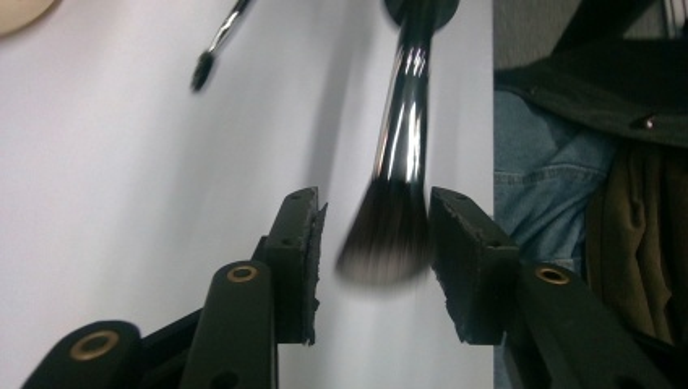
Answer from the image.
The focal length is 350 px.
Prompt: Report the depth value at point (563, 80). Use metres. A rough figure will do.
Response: 0.35 m.

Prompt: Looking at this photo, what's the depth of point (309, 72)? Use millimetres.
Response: 210 mm.

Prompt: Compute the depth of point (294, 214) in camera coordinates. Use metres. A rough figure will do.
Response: 0.09 m.

